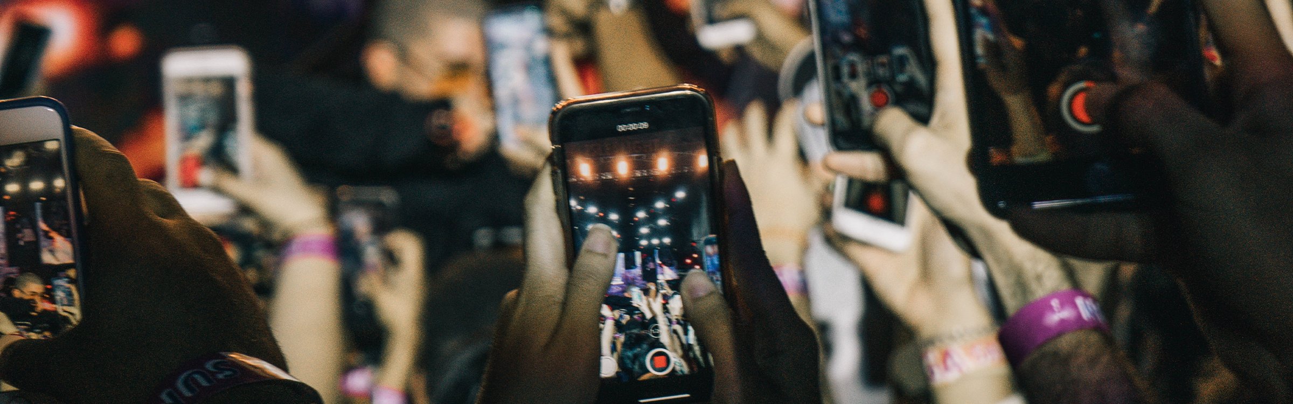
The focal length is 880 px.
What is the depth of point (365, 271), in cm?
84.9
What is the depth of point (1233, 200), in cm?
33.1
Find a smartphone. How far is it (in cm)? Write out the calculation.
Position in the image: (363, 257)
Endpoints: (362, 350), (363, 187)
Apparent size = sqrt((363 - 362)^2 + (350 - 187)^2) = 163 px
Physical size ≈ 15.9 cm
Depth = focal length * physical size / apparent size = 880 * 15.9 / 163 = 85.8 cm
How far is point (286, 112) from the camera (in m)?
1.16
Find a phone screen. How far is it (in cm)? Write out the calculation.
Position in the image: (648, 237)
Endpoints: (645, 108), (653, 377)
Apparent size = sqrt((653 - 645)^2 + (377 - 108)^2) = 269 px
Physical size ≈ 11.2 cm
Depth = focal length * physical size / apparent size = 880 * 11.2 / 269 = 36.6 cm
